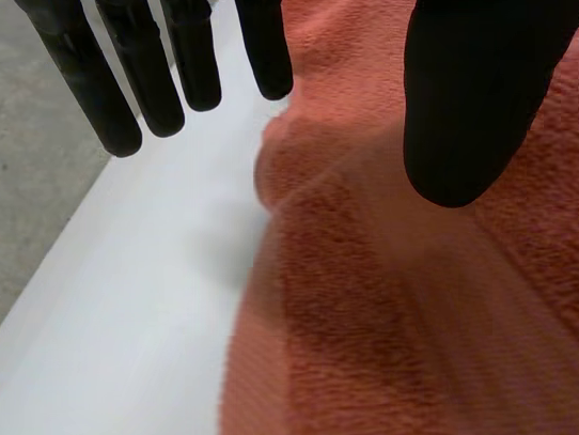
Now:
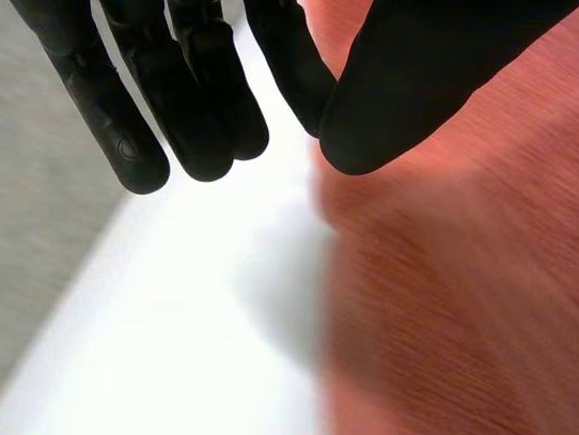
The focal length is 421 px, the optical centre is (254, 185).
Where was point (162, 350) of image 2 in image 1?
[106, 352]
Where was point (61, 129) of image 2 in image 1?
[13, 124]
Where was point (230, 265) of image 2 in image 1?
[177, 261]
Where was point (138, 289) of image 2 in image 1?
[88, 289]
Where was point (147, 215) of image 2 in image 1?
[103, 213]
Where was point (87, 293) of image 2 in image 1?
[39, 296]
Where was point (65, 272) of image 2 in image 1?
[19, 274]
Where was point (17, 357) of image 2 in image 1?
out of view
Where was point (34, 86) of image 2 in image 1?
out of view
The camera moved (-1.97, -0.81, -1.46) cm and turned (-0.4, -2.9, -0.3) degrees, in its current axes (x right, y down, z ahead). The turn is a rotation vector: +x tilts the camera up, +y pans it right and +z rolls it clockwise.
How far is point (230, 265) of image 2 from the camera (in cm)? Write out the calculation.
In image 1: (177, 261)
Lens distortion: small
Corrected for the turn = (177, 261) rotated by (0.4, 2.9, 0.3) degrees = (199, 257)
Shift in x = 199 - 230 = -31 px
Pixels from centre = 199 - 254 = -55 px
Depth = (focal length · move right - pixels from centre · move ahead) / shift = (421 · (-1.97) - (-55) · (-1.46)) / (-31) = (-829.37 - 80.3) / (-31) = -909.67 / (-31) = 29.3 cm
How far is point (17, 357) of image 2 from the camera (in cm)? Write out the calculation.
In image 1: out of view, so can't triangulate
Depth by eye ≈ 53.6 cm
